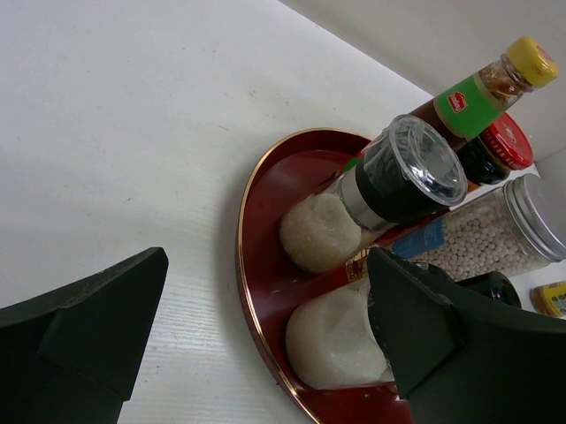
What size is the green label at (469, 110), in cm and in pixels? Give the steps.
Real span ≈ 3.6 cm
Endpoints: (452, 88), (483, 128)
Apparent span = √((483 - 452)² + (128 - 88)²) = 51 px
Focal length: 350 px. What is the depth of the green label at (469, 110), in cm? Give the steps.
Distance = focal length × real span / apparent span = 350 × 3.6 / 51 = 24.7 cm
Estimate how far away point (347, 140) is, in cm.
37.5
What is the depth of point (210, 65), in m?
0.344
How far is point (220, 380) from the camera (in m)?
0.218
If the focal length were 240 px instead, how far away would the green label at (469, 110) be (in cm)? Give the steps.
Distance = focal length × real span / apparent span = 240 × 3.6 / 51 = 16.9 cm
